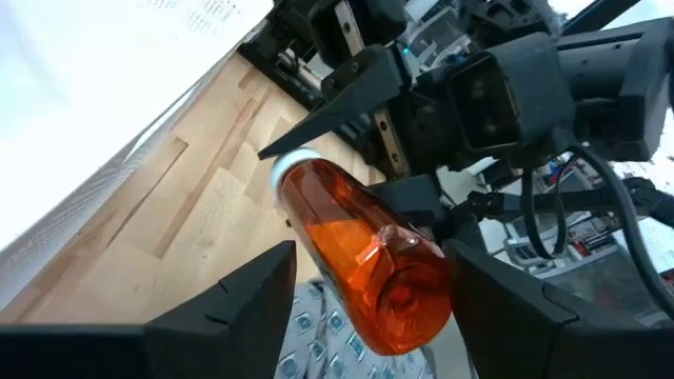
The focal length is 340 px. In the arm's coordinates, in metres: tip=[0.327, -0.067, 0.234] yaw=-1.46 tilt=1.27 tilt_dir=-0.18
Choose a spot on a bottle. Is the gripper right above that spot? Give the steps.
Bottle: at (382, 264)
Where the gripper would land: (371, 252)
Gap right in the picture ≈ -0.009 m (as if seen from straight overhead; perspective puts the point's pixel right of the landing spot)
Gap up in the picture ≈ -0.014 m
Picture right, in the arm's axes = (cos(yaw), sin(yaw)) = (cos(-1.46), sin(-1.46)) = (0.111, -0.994)
Picture up, in the arm's axes = (-sin(yaw), cos(yaw)) = (0.994, 0.111)
Move = gap right × picture right + gap up × picture up = -0.009 × (0.111, -0.994) + (-0.014) × (0.994, 0.111) = (-0.015, 0.007) m
Goal = tip + move = (0.327, -0.067) + (-0.015, 0.007) = (0.312, -0.060) m
Length of the move = √((-0.015)² + 0.007²) = 0.017 m
Lined up (within 0.02 m)? 0.017 < 0.02, so yes
